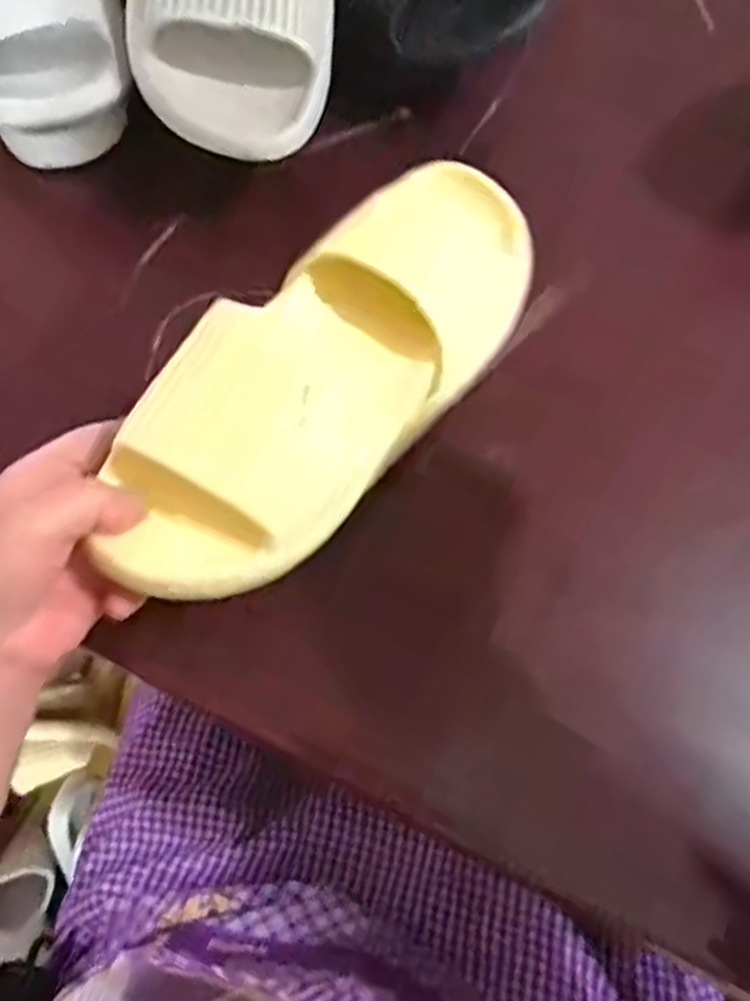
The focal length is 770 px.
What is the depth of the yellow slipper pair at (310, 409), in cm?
36.7
